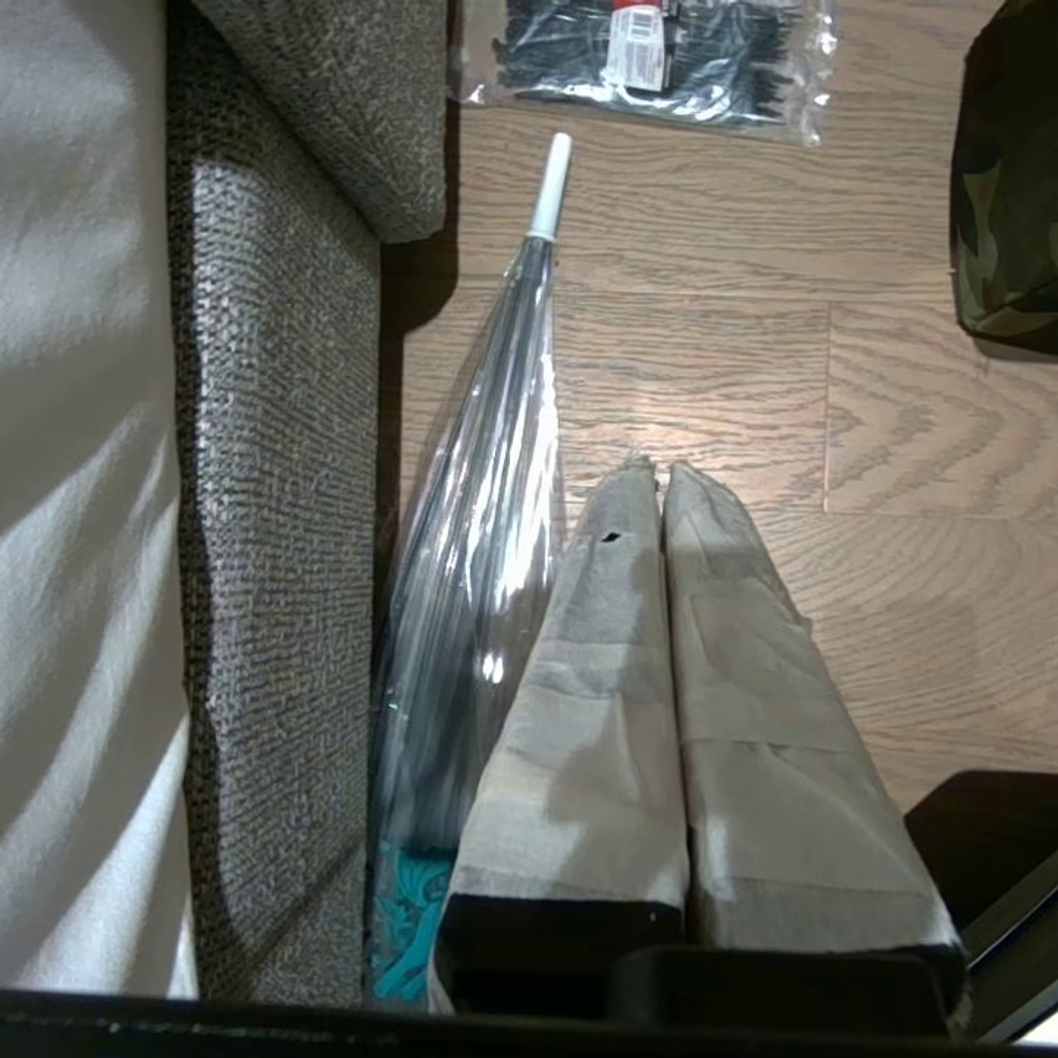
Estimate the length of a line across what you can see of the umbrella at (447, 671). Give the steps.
Real size ≈ 42.0 cm
Endpoints: (370, 967), (553, 265)
Size in the image = √((553 - 370)² + (967 - 265)²) = 725 px
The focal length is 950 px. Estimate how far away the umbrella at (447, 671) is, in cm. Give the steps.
Depth = focal length · real size / size in the image = 950 · 42.0 / 725 = 55.0 cm
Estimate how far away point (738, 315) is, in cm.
60.3
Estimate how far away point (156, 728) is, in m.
0.255
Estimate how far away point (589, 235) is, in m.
0.608
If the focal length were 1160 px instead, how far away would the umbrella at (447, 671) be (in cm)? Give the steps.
Depth = focal length · real size / size in the image = 1160 · 42.0 / 725 = 67.2 cm
